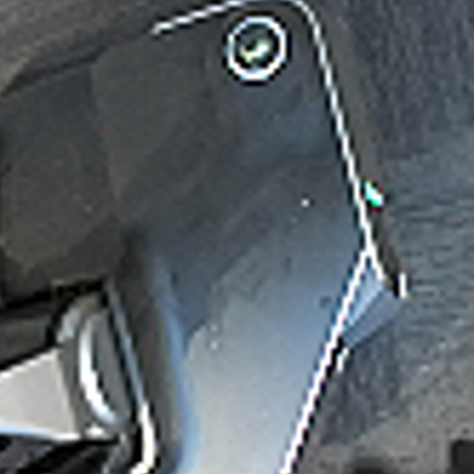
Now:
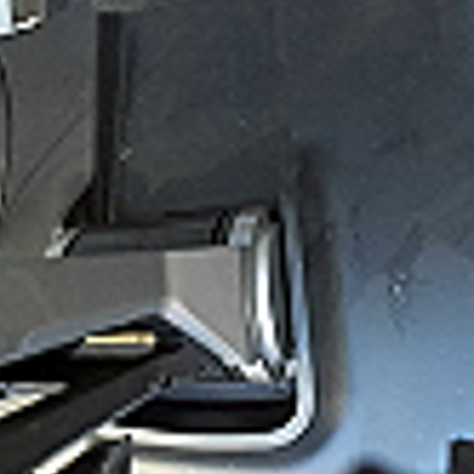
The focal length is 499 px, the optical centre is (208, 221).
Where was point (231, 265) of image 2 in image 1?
[50, 366]
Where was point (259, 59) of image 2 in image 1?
[95, 147]
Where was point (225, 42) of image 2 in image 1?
[67, 132]
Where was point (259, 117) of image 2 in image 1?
[101, 199]
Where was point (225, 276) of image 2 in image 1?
[45, 377]
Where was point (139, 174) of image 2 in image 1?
[13, 258]
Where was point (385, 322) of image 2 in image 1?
[207, 367]
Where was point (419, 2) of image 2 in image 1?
[201, 99]
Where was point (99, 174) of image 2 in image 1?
out of view
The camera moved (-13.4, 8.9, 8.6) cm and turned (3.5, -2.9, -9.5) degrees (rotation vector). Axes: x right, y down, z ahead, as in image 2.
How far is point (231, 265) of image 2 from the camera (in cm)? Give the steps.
Match in image 1: (50, 366)
Lens distortion: small
Without the rotation = (50, 366) rotated by (-3.5, 2.9, 9.5) degrees = (51, 371)
Parallax in x = 51 − 231 = -180 px
Pixels from centre = 51 − 208 = -157 px
Depth = (focal length × move right − pixels from centre × move ahead) / parallax = (499 × (-13.4) − (-157) × 8.6) / (-180) = (-6686.6 − (-1350.2)) / (-180) = -5336.4 / (-180) = 29.6 cm
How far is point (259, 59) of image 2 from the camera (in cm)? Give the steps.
Match in image 1: (95, 147)
Lens distortion: small
Without the rotation = (95, 147) rotated by (-3.5, 2.9, 9.5) degrees = (133, 163)
Parallax in x = 133 − 259 = -126 px
Pixels from centre = 133 − 208 = -75 px
Depth = (focal length × move right − pixels from centre × move ahead) / parallax = (499 × (-13.4) − (-75) × 8.6) / (-126) = (-6686.6 − (-645)) / (-126) = -6041.6 / (-126) = 47.9 cm
